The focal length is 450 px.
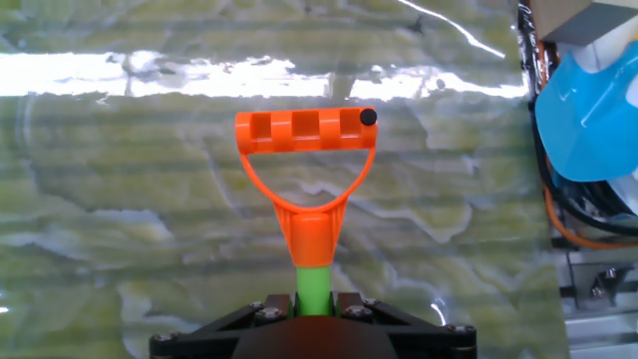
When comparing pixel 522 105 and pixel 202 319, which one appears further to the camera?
pixel 522 105

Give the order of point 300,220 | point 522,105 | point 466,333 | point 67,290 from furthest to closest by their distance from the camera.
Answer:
point 522,105
point 67,290
point 300,220
point 466,333

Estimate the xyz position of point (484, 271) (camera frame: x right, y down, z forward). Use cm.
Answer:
(12.9, 7.6, 35.8)

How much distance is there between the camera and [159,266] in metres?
0.33

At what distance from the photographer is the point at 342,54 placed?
15.22 inches

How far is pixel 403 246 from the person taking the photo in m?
0.35

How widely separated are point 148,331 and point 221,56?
219 mm

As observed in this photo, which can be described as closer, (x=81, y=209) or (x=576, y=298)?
(x=81, y=209)

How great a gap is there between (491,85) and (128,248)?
1.071 feet

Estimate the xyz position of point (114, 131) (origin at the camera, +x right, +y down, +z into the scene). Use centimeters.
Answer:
(-16.0, -3.4, 34.9)

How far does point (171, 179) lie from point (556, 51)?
0.35m

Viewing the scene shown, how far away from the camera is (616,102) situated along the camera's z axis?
0.39 meters

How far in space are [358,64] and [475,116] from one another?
110 millimetres

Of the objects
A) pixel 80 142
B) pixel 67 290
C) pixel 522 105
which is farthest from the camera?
pixel 522 105

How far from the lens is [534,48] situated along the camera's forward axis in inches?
16.02

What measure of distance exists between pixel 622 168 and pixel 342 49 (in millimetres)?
246

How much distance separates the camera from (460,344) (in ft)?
0.39

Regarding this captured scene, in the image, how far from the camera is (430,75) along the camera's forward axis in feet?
1.29

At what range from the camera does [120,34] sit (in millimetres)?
367

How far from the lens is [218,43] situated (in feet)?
1.23

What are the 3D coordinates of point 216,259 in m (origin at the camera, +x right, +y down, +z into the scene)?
(-0.078, 0.063, 0.336)

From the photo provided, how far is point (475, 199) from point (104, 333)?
297mm
